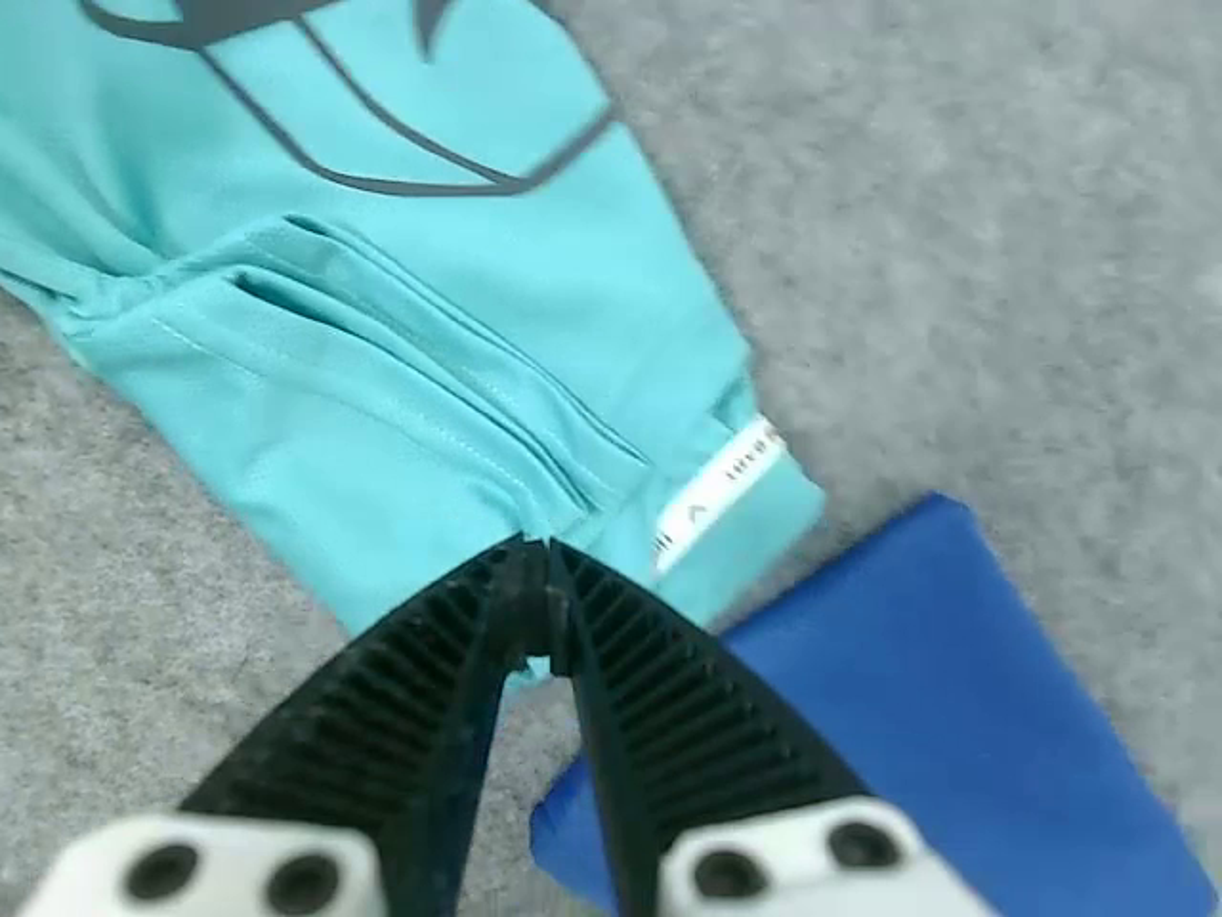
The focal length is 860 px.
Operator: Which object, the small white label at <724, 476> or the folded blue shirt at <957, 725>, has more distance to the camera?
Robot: The folded blue shirt.
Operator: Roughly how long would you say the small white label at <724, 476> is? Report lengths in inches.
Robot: Roughly 1.6 in.
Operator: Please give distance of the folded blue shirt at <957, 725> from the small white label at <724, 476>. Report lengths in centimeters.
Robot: Roughly 11.9 cm.
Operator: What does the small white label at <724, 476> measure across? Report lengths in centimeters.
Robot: Roughly 1.1 cm.
